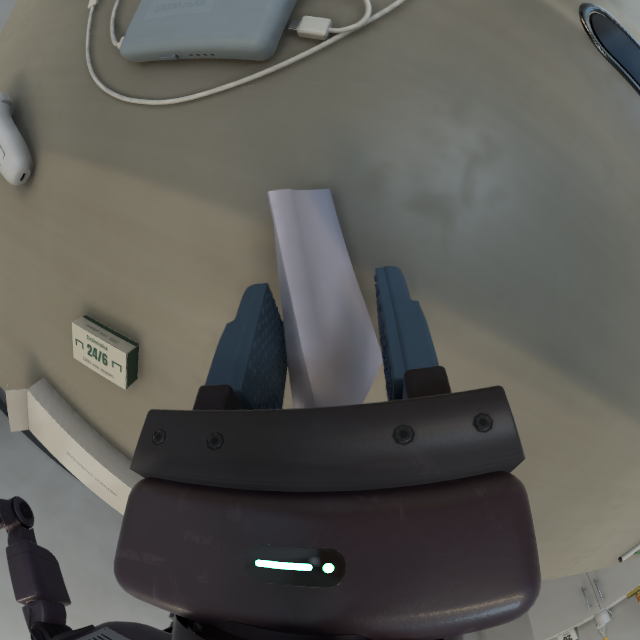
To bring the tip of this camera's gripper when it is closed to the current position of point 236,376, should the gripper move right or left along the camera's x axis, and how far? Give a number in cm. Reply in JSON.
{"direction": "left", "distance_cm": 2.9}

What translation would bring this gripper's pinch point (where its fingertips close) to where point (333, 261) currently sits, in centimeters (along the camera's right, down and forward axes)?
(0.3, -2.3, 1.2)

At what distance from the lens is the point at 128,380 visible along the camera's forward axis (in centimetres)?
19.6

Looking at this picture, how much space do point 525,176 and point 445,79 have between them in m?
0.072

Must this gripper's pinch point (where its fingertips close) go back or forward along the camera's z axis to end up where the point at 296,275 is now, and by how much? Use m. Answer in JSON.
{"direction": "back", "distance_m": 0.031}

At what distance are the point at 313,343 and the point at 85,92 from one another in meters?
0.254

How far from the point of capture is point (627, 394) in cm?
17.2

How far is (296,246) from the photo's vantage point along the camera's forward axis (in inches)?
3.94

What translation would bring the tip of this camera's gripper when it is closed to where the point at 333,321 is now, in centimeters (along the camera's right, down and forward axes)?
(0.2, 0.5, 0.3)

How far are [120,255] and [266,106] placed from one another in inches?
5.42

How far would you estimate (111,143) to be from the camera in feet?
0.490

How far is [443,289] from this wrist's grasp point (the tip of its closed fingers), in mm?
76

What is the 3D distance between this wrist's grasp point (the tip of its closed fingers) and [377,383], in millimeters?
81

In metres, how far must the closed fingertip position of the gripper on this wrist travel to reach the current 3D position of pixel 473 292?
0.093

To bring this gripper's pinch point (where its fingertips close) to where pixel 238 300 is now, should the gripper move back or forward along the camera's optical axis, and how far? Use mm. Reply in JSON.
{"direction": "forward", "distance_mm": 48}

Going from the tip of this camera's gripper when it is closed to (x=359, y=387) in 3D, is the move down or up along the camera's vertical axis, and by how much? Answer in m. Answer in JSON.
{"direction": "down", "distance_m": 0.038}

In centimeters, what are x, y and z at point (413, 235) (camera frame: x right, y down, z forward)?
(5.1, -4.6, 15.6)

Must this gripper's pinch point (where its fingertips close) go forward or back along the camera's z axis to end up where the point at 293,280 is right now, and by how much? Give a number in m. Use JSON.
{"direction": "back", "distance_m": 0.032}

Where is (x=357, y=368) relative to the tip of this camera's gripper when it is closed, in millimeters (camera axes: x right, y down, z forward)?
(15, 28, 15)

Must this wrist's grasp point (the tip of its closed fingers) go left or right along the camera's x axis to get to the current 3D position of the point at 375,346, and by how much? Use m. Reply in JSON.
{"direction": "right", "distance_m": 0.029}
